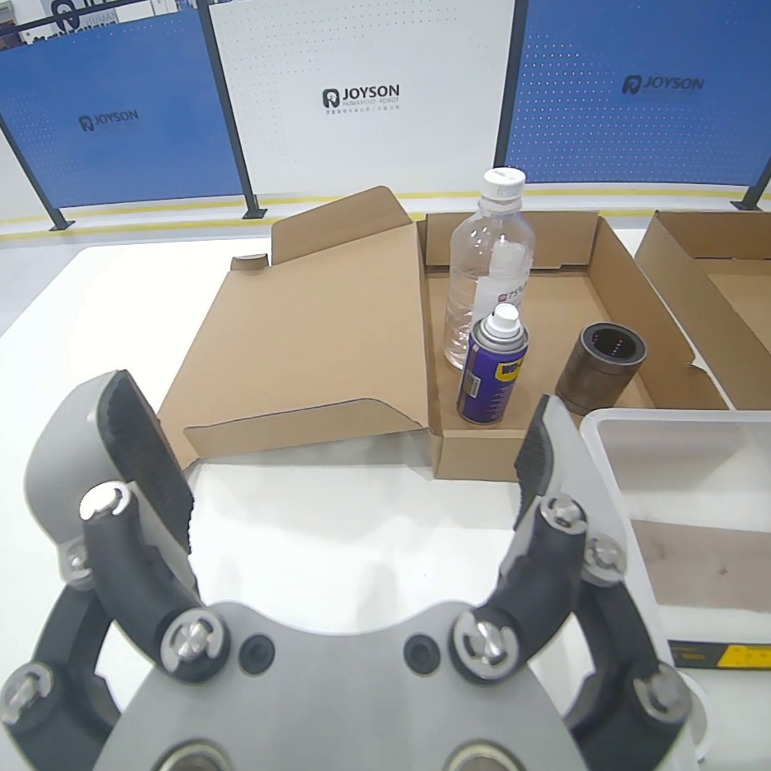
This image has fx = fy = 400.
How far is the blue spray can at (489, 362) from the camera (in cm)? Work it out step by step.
True size ~ 4.1 cm
Opposite edges: (466, 356), (519, 370)
Apparent size = sqrt((519 - 466)**2 + (370 - 356)**2) = 55 px
Depth = focal length * true size / apparent size = 400 * 4.1 / 55 = 29.8 cm
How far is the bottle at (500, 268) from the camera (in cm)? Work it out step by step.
True size ~ 6.1 cm
Opposite edges: (451, 265), (528, 271)
Apparent size = sqrt((528 - 451)**2 + (271 - 265)**2) = 77 px
Depth = focal length * true size / apparent size = 400 * 6.1 / 77 = 31.7 cm
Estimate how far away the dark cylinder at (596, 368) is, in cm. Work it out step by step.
True size ~ 4.9 cm
Opposite edges: (572, 352), (626, 387)
Apparent size = sqrt((626 - 572)**2 + (387 - 352)**2) = 64 px
Depth = focal length * true size / apparent size = 400 * 4.9 / 64 = 30.6 cm
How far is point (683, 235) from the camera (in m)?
0.463
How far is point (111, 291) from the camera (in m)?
0.574
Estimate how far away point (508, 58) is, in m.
1.826
